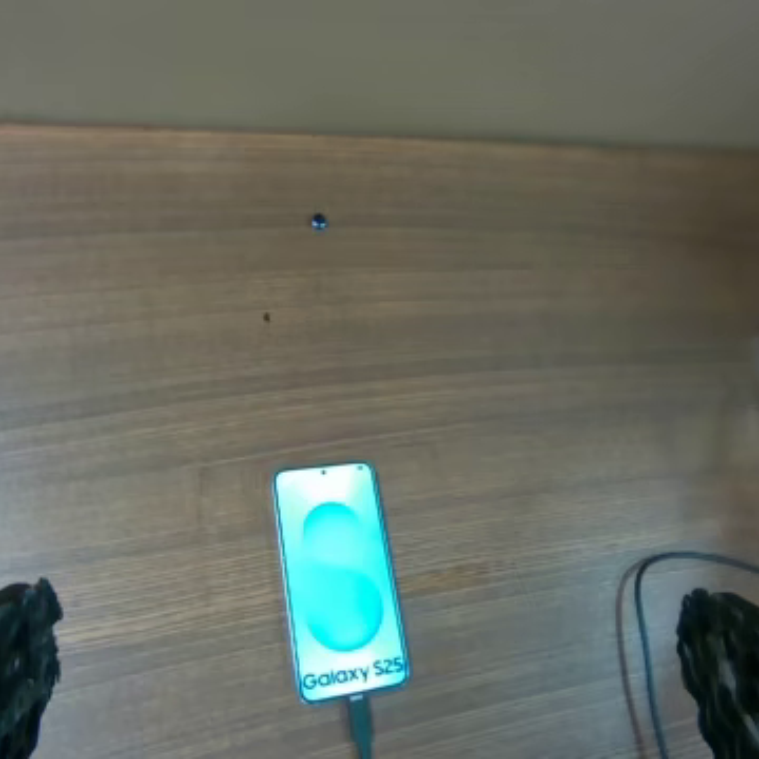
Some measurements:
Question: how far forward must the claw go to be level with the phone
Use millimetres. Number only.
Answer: 250

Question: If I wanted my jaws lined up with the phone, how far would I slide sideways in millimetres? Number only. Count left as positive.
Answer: 23

